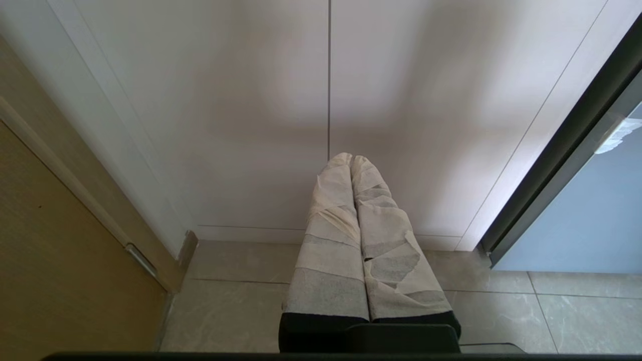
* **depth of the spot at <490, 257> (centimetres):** 108.2
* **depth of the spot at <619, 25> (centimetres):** 55.9
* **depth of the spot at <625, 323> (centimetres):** 99.4
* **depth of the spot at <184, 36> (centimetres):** 59.2
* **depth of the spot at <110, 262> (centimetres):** 72.6
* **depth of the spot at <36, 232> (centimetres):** 53.5
